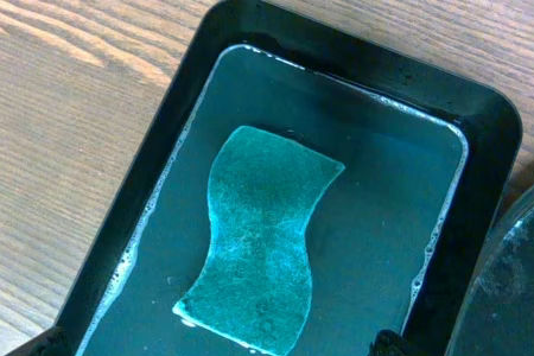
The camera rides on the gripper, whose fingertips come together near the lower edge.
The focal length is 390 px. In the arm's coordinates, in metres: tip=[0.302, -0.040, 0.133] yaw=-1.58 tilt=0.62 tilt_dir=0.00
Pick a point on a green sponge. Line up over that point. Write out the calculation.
Green sponge: at (246, 300)
Spot straight below the gripper: (220, 311)
Error right in the image: about 0.014 m
Error up in the image: about 0.006 m
Image right, in the arm's axes = (cos(yaw), sin(yaw)) = (cos(-1.58), sin(-1.58)) = (-0.009, -1.000)
Image up, in the arm's axes = (-sin(yaw), cos(yaw)) = (1.000, -0.009)
Move = error right * image right + error up * image up = 0.014 * (-0.009, -1.000) + 0.006 * (1.000, -0.009) = (0.006, -0.014) m
Goal = tip + move = (0.302, -0.040) + (0.006, -0.014) = (0.308, -0.054) m
Length of the move = sqrt(0.006^2 + (-0.014)^2) = 0.015 m
Lined up before moving (within 0.02 m)? 0.015 < 0.02, so yes
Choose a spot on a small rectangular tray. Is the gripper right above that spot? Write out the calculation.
Small rectangular tray: at (420, 129)
Spot straight below the gripper: (220, 311)
Error right in the image: about 0.124 m
Error up in the image: about 0.111 m
Image right, in the arm's axes = (cos(yaw), sin(yaw)) = (cos(-1.58), sin(-1.58)) = (-0.009, -1.000)
Image up, in the arm's axes = (-sin(yaw), cos(yaw)) = (1.000, -0.009)
Move = error right * image right + error up * image up = 0.124 * (-0.009, -1.000) + 0.111 * (1.000, -0.009) = (0.110, -0.125) m
Goal = tip + move = (0.302, -0.040) + (0.110, -0.125) = (0.412, -0.165) m
Length of the move = sqrt(0.110^2 + (-0.125)^2) = 0.167 m
Lined up (within 0.02 m)? 0.167 >= 0.02, so no
